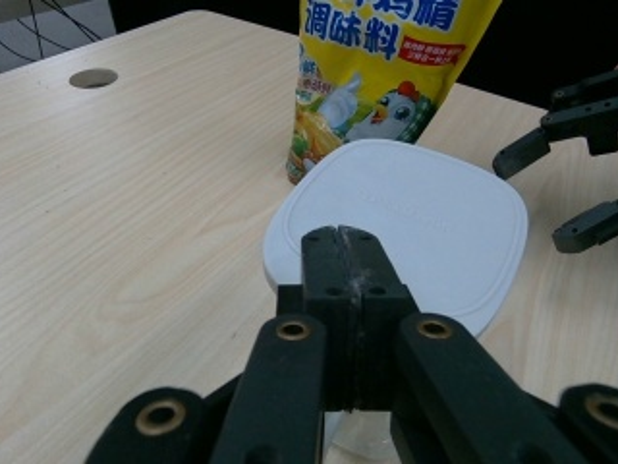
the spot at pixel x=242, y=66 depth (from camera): 495 millimeters
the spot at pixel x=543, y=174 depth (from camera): 370 millimeters
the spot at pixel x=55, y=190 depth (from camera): 312 millimeters
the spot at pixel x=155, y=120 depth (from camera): 395 millimeters
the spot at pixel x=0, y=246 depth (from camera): 269 millimeters
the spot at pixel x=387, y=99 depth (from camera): 268 millimeters
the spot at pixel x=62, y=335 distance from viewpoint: 226 millimeters
